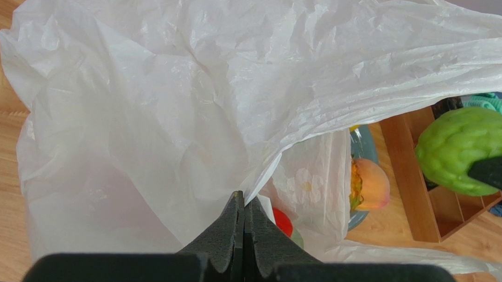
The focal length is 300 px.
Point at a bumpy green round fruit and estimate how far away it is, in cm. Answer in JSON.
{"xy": [464, 148], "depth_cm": 23.0}
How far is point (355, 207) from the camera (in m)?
0.37
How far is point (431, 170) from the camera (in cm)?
24.8
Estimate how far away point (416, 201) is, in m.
0.53
